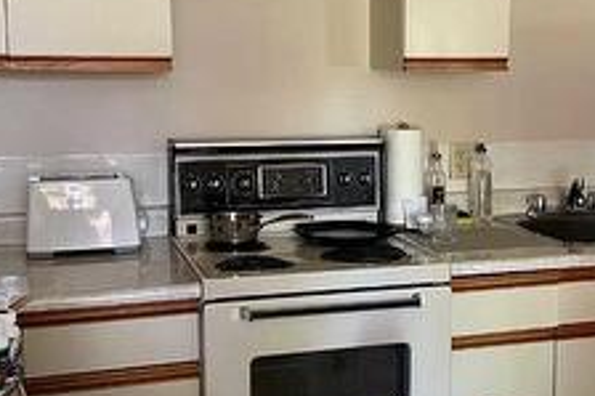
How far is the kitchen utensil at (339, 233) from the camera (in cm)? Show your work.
Endpoints: (294, 232), (397, 232)
Real size ≈ 29.4 cm
Apparent size = 397 − 294 = 103 px
Focal length ≈ 1010 px
Depth = focal length × real size ÷ apparent size = 1010 × 29.4 ÷ 103 = 288.3 cm
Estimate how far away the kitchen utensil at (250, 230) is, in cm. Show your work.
Endpoints: (207, 217), (309, 217)
Real size ≈ 27.6 cm
Apparent size = 309 − 207 = 102 px
Depth = focal length × real size ÷ apparent size = 1010 × 27.6 ÷ 102 = 273.3 cm
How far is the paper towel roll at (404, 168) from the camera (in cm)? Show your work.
Endpoints: (404, 123), (406, 227)
Real size ≈ 30.7 cm
Apparent size = √((406 − 404)² + (227 − 123)²) = 104 px
Depth = focal length × real size ÷ apparent size = 1010 × 30.7 ÷ 104 = 298.1 cm
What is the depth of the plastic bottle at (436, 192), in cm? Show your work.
Endpoints: (437, 149), (438, 227)
Real size ≈ 23.9 cm
Apparent size = √((438 − 437)² + (227 − 149)²) = 78 px
Depth = focal length × real size ÷ apparent size = 1010 × 23.9 ÷ 78 = 309.5 cm
